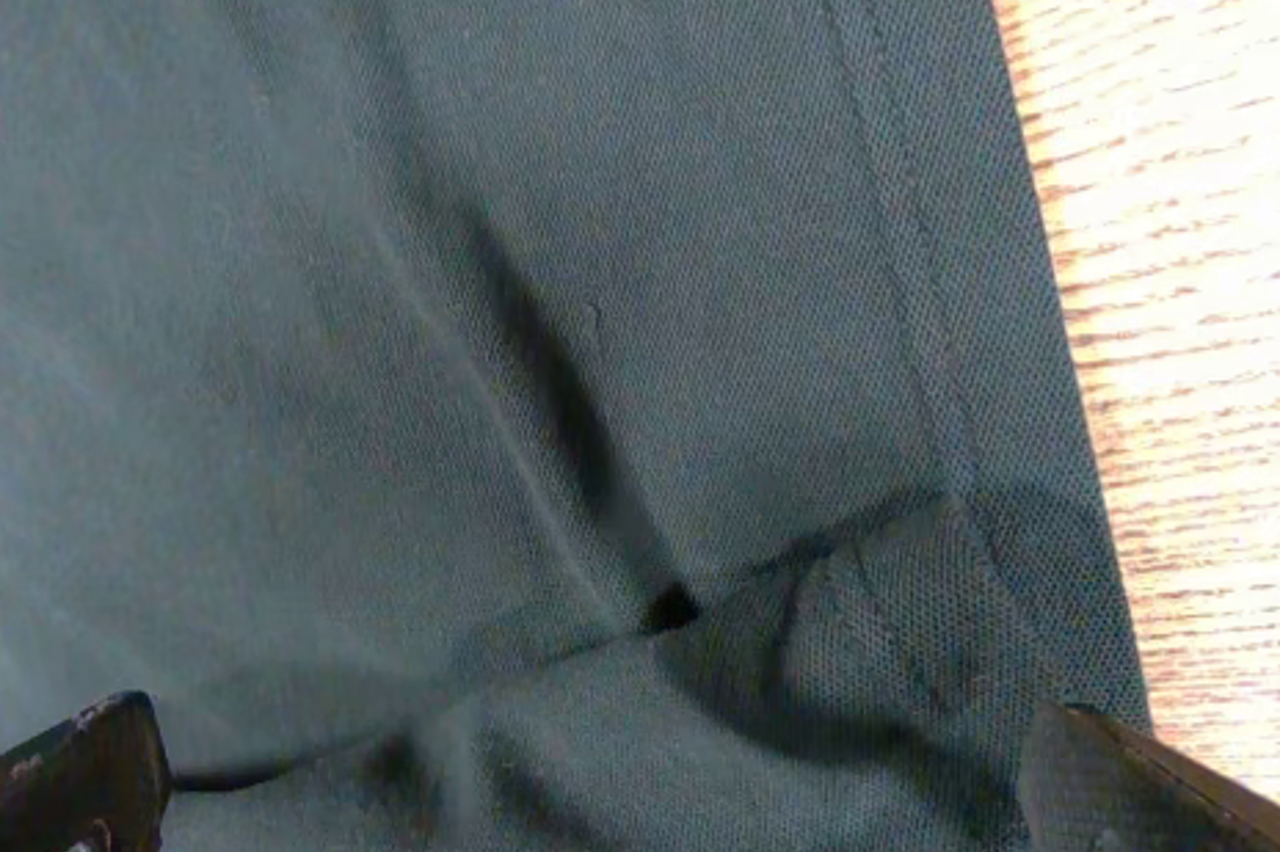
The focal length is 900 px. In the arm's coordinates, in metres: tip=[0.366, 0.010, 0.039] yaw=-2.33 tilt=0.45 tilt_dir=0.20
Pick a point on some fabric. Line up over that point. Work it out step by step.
Fabric: at (406, 362)
Spot straight below the gripper: (730, 590)
Gap right in the picture ≈ -0.058 m
Gap up in the picture ≈ 0.033 m
Picture right, in the arm's axes = (cos(yaw), sin(yaw)) = (cos(-2.33), sin(-2.33)) = (-0.688, -0.725)
Picture up, in the arm's axes = (-sin(yaw), cos(yaw)) = (0.725, -0.688)
Move = gap right × picture right + gap up × picture up = -0.058 × (-0.688, -0.725) + 0.033 × (0.725, -0.688) = (0.064, 0.019) m
Target = tip + move = (0.366, 0.010) + (0.064, 0.019) = (0.430, 0.029) m
Distance to move = √(0.064² + 0.019²) = 0.067 m
Lined up before moving (within 0.02 m)? 0.067 ≥ 0.02, so no
